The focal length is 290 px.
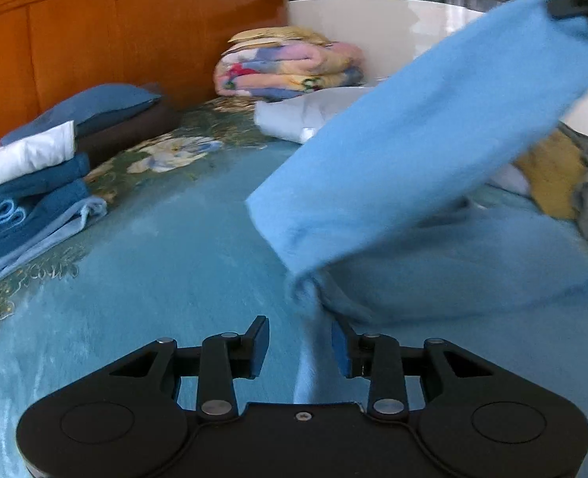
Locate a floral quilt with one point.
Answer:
(288, 71)

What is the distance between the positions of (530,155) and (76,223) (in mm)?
633

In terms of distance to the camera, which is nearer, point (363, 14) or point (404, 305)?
point (404, 305)

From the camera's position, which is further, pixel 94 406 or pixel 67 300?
pixel 67 300

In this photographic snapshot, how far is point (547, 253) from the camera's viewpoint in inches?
8.34

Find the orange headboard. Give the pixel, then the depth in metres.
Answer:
(142, 45), 0.669 metres

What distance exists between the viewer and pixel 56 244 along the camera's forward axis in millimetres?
281

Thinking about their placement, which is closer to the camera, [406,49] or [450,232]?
[450,232]

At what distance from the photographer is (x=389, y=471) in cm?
3.8

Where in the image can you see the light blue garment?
[418,152]

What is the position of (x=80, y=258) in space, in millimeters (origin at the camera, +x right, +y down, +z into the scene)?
(-234, 18, 260)

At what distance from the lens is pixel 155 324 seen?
0.633ft

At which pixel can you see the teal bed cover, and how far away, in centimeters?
(150,262), 25.3 centimeters

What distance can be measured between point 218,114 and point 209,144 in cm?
27.3

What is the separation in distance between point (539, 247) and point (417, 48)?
5.088 ft

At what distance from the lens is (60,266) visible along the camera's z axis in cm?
24.8

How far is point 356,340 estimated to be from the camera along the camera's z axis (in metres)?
0.100

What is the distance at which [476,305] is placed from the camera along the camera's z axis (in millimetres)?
184

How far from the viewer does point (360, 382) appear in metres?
0.149

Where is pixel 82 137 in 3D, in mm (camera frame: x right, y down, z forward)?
(-438, -215, 468)

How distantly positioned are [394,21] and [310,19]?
1.677 feet
